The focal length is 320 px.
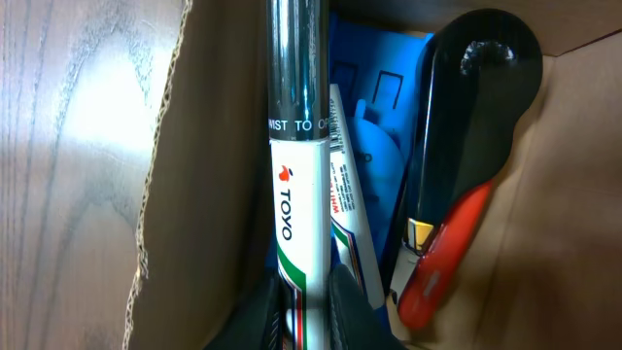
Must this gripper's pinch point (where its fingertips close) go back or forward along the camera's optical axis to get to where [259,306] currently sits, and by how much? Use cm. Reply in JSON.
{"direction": "back", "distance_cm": 2.7}

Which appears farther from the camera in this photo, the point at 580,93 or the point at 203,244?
the point at 580,93

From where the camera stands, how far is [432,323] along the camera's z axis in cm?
16.7

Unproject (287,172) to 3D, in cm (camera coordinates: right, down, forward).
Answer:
(-0.5, 0.0, 7.8)

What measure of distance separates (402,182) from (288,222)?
7.2 centimetres

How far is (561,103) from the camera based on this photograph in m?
0.140

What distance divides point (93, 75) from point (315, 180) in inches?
6.57

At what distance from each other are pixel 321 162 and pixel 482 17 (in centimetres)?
9.2

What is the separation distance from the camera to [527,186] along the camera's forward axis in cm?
15.0

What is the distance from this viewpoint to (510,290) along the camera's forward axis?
14.6cm

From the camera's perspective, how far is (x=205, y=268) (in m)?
0.108

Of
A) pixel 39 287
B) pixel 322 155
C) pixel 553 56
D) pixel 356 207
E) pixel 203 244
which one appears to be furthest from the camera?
pixel 39 287

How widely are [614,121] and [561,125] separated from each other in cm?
2.5

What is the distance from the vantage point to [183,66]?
0.072 metres

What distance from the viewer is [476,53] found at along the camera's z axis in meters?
0.118

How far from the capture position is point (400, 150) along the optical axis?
0.139m

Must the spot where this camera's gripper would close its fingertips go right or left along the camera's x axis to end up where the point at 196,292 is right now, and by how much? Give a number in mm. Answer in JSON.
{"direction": "left", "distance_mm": 37}

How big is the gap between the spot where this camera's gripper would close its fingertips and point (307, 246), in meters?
0.022

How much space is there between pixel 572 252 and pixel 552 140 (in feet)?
0.168

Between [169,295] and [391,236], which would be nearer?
[169,295]

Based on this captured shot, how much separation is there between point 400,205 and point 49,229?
0.662 ft

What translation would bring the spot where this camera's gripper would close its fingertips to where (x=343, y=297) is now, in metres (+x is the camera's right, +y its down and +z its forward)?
(0.008, -0.006, -0.022)

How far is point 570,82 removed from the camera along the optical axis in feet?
0.449

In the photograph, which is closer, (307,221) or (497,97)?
(307,221)

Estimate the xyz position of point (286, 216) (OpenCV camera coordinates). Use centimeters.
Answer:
(-0.6, 1.1, 8.0)

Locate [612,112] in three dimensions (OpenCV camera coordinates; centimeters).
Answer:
(11.1, -2.2, 11.4)

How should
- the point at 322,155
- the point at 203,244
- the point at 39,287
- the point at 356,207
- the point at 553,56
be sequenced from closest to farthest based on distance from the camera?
the point at 322,155 → the point at 203,244 → the point at 356,207 → the point at 553,56 → the point at 39,287
